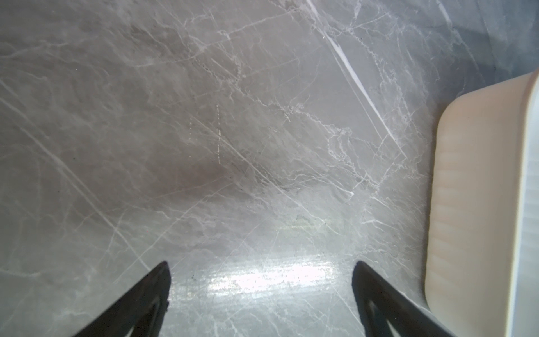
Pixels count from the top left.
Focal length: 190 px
Does reaching the white bin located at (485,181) mean moving the hand left or right?
Right.
How far forward, along the gripper's axis, is the white bin from the tips of the jaws, in cm?
6.3 cm.
in the cam frame, jaws up or down toward the white bin
Up.
